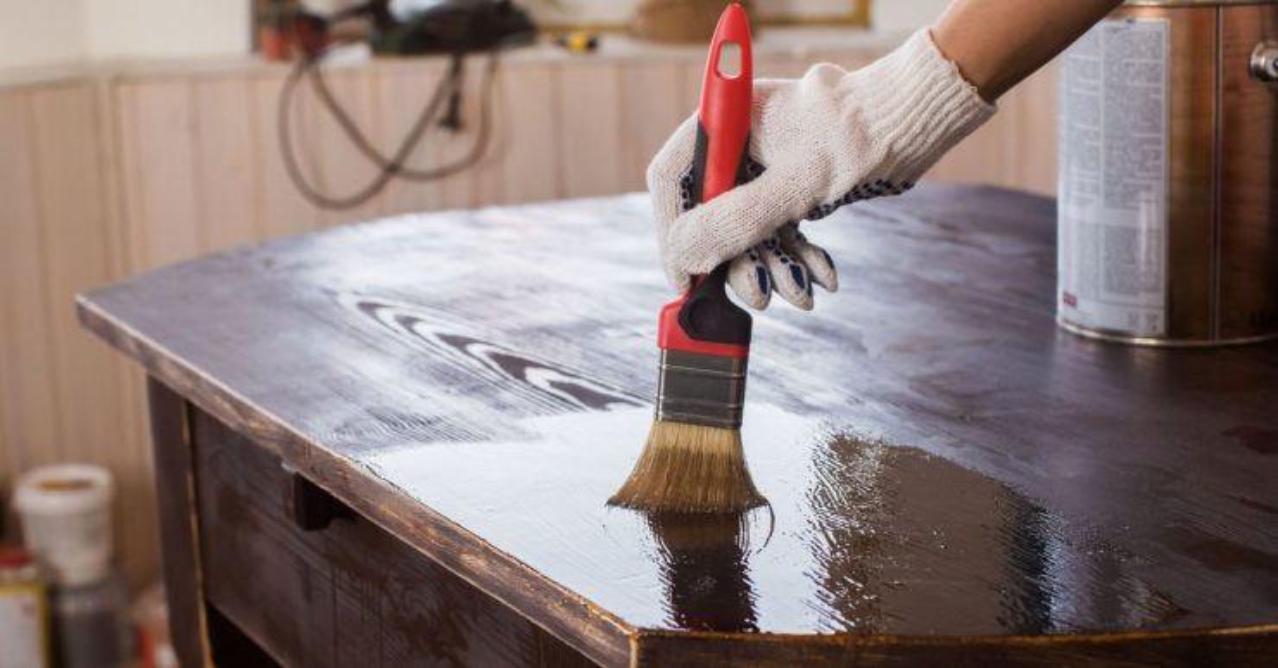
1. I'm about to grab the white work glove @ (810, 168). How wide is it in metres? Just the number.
0.11
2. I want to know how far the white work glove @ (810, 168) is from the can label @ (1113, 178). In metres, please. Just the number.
0.21
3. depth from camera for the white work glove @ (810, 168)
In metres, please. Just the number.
1.37
